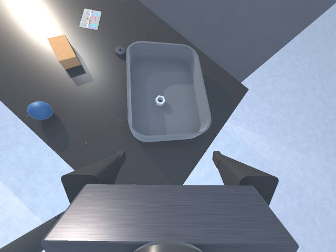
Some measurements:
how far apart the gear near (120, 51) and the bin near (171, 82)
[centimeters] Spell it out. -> eighteen centimetres
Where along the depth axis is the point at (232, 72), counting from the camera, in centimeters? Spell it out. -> seventy-five centimetres
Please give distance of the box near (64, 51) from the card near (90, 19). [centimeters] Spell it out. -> eighteen centimetres
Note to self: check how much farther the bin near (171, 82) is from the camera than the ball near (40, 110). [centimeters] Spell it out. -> twelve centimetres
